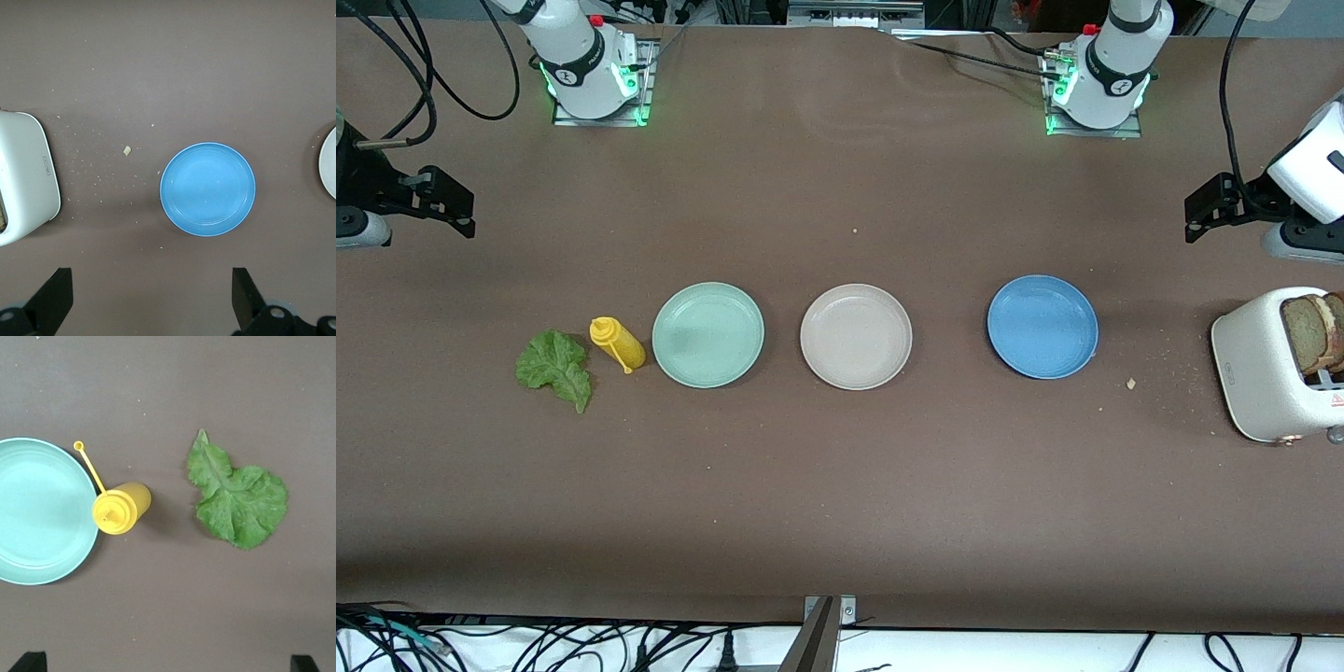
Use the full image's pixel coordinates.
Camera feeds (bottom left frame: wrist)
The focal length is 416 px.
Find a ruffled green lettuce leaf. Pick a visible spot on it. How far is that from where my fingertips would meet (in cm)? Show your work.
Where the fingertips would meet: at (172, 663), depth ~ 16.4 cm
Ruffled green lettuce leaf: at (239, 496), depth ~ 55.9 cm
Forward = object depth - fingertip depth = 55.9 - 16.4 = 39.5 cm
Right of the fingertips ~ 6.4 cm
Down from the fingertips ~ -8.3 cm
Total distance = sqrt(forward**2 + right**2 + down**2) = sqrt(39.5**2 + 6.4**2 + (-8.3)**2) = 40.9 cm
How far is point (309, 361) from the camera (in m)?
0.55
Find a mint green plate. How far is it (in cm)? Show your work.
Position in the image: (23, 508)
Opposite edges: (25, 438), (25, 584)
Span in pixels = 584 - 438 = 146 px
Physical span ~ 19.8 cm
Distance = focal length * physical span / span in pixels = 416 * 19.8 / 146 = 56.4 cm
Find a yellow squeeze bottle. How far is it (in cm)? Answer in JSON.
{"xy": [120, 508], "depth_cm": 42.1}
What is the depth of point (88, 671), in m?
0.61
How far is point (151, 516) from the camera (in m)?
0.58
